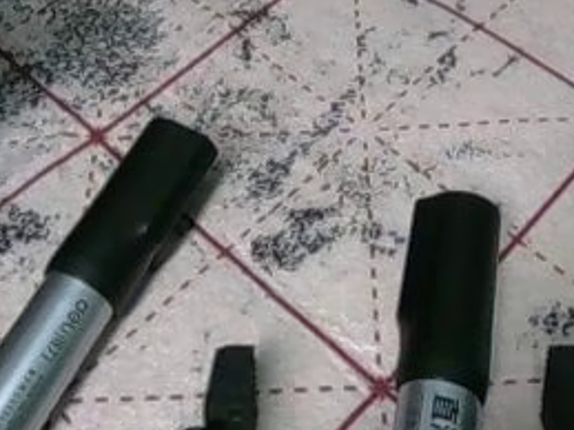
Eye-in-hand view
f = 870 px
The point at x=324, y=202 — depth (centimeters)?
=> 22.1 centimetres.
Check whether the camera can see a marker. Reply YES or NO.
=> YES.
